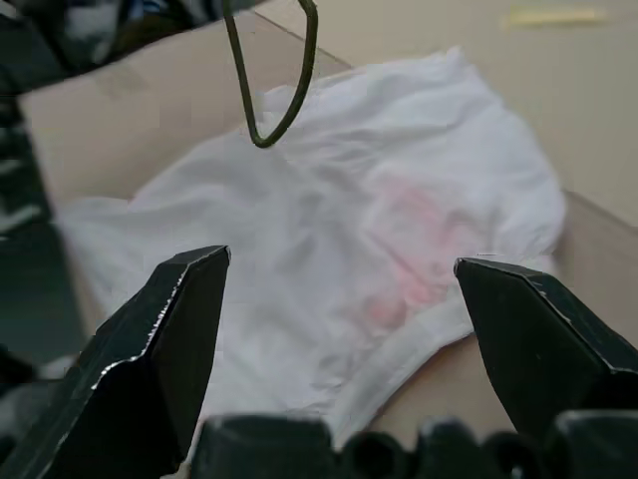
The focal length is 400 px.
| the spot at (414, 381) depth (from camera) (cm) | 23 |
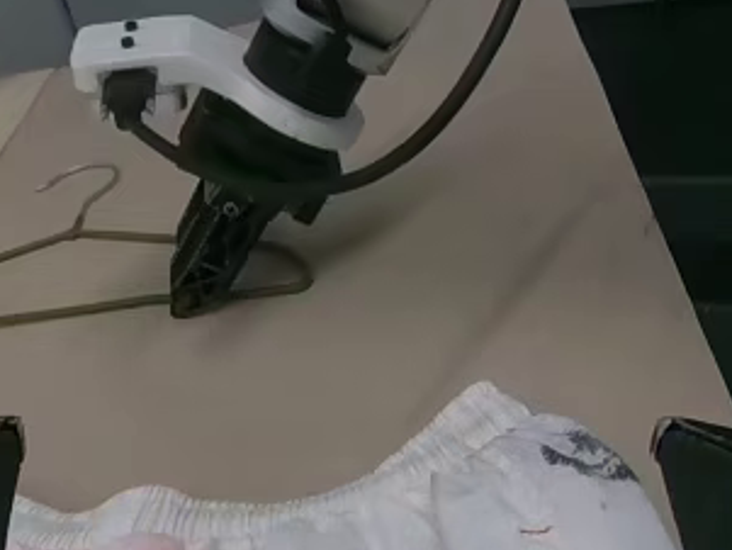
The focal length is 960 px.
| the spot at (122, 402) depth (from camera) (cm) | 39 |
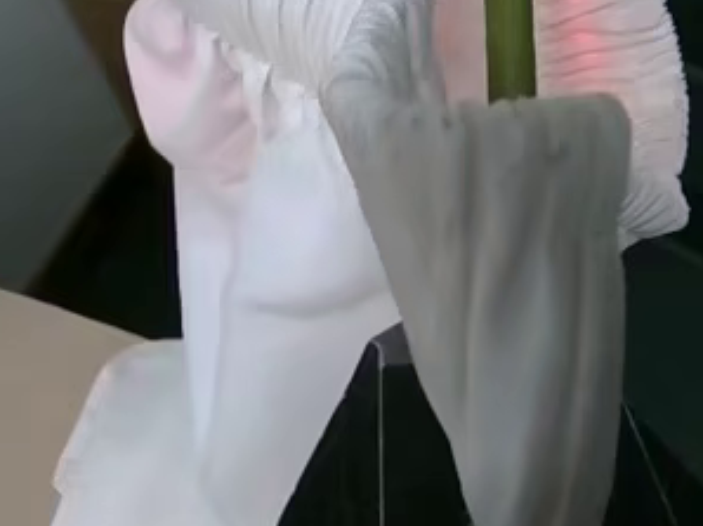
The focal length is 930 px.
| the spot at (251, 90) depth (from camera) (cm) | 13 |
